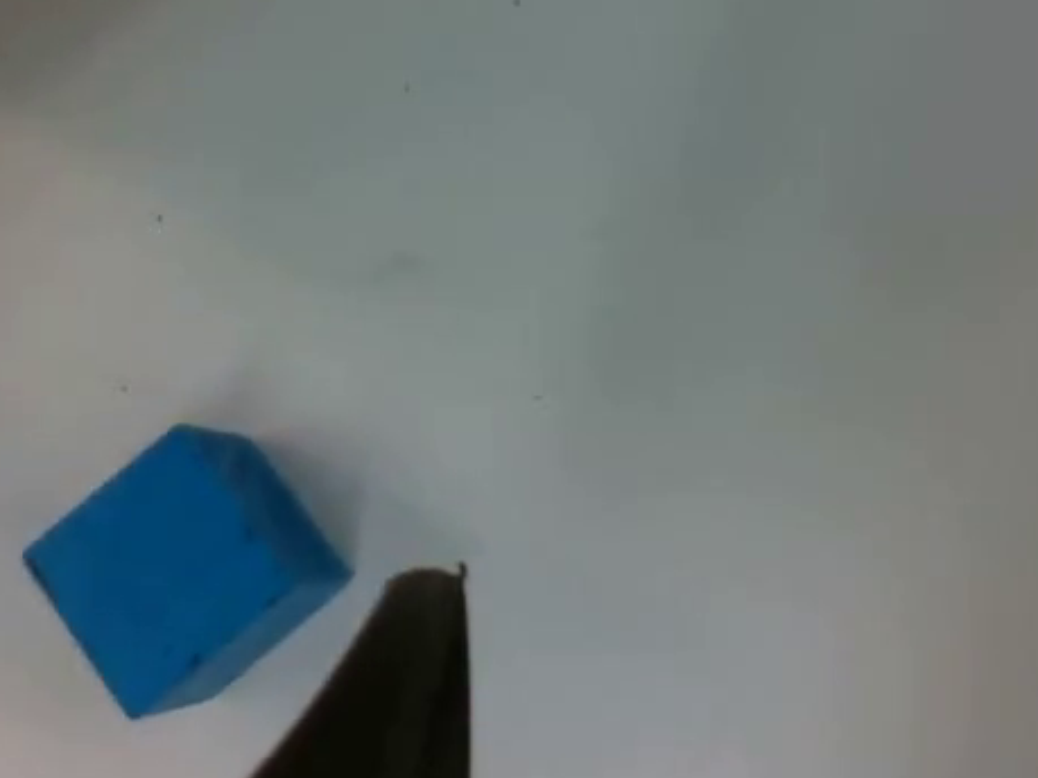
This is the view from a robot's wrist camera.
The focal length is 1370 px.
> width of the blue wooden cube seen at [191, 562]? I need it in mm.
64mm.
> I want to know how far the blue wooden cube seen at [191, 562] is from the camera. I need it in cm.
32.4cm.
